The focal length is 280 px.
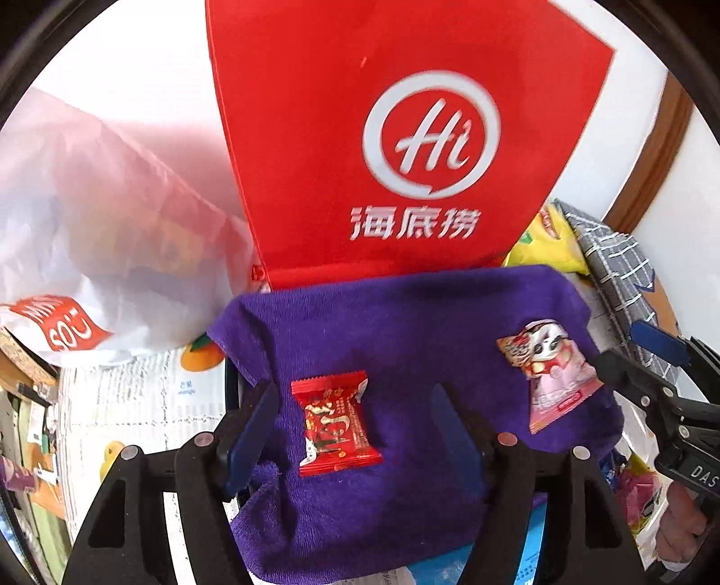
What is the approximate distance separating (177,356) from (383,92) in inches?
9.93

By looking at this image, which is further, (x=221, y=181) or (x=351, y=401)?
(x=221, y=181)

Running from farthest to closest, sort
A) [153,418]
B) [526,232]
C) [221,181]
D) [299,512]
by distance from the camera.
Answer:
[526,232]
[221,181]
[153,418]
[299,512]

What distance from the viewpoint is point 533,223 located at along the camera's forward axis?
0.890ft

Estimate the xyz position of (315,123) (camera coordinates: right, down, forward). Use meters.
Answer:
(-0.020, -0.094, 0.113)

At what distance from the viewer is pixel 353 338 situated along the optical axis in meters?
0.23

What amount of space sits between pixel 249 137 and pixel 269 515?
219 millimetres

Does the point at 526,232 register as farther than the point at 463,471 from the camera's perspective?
Yes

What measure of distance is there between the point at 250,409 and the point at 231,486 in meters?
0.03

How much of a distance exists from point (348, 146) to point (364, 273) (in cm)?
11.0

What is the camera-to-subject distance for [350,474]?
17.4 cm

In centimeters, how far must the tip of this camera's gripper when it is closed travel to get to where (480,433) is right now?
6.8

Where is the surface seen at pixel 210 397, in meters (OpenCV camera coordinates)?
(-0.118, 0.069, 0.197)

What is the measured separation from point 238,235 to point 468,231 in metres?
0.20

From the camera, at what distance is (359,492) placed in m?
0.17

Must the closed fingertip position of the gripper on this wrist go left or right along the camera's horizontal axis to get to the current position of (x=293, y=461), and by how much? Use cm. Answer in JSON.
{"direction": "left", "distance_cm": 4.4}

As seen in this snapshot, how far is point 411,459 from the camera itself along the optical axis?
0.18 metres

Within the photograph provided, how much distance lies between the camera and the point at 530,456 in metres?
0.06

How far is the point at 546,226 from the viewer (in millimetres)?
280

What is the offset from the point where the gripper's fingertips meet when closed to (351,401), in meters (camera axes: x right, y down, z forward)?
(-0.003, 0.027, 0.055)

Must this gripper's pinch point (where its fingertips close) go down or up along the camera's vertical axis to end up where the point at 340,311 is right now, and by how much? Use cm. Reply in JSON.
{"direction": "up", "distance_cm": 3.6}

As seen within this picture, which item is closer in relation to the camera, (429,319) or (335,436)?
(335,436)

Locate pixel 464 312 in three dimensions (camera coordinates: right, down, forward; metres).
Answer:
(0.104, -0.001, 0.249)

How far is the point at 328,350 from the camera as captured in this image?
0.731 ft

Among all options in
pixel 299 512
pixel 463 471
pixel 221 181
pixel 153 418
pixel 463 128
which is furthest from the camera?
pixel 221 181

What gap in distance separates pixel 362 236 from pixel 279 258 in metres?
0.06

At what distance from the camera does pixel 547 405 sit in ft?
0.60
